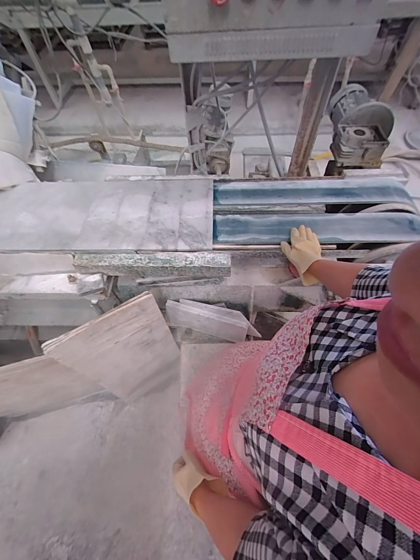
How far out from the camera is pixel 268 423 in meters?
0.24

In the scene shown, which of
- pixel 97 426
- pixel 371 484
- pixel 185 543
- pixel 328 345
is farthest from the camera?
pixel 97 426

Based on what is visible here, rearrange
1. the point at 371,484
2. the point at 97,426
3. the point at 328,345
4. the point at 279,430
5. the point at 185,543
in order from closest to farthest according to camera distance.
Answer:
the point at 371,484 → the point at 279,430 → the point at 328,345 → the point at 185,543 → the point at 97,426

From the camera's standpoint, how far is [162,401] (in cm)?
120.9

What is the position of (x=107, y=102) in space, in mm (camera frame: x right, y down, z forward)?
(-771, -1342, 1919)

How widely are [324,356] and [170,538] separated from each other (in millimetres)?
1181

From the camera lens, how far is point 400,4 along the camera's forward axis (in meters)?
1.33

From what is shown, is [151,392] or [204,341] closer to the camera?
[204,341]

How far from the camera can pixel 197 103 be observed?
744 millimetres

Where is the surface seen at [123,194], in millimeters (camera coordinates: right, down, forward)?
(-294, -290, 859)

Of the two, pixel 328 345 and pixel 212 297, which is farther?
pixel 212 297

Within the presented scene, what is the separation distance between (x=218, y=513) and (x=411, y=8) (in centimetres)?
232.6

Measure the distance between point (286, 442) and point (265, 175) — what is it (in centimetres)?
121.3

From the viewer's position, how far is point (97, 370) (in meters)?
0.86

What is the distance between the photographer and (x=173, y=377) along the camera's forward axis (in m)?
1.25

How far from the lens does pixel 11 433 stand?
46.37 inches

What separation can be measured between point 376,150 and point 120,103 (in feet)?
6.37

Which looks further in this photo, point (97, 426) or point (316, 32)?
point (97, 426)

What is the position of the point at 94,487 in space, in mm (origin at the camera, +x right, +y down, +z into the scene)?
(-474, 850, 1041)

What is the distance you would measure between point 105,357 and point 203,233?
1.664 feet

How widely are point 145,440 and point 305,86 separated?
8.263ft

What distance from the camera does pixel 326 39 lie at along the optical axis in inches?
19.14

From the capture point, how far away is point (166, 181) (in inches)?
35.23
